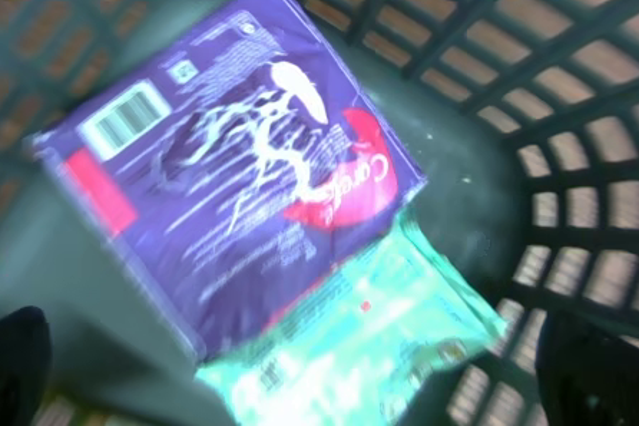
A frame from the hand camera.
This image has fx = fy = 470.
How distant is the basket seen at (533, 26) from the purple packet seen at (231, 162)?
Roughly 125 millimeters.
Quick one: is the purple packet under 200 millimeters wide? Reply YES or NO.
YES.
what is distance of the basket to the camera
Roughly 172 millimeters.
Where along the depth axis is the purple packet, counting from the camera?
Roughly 185 millimeters.
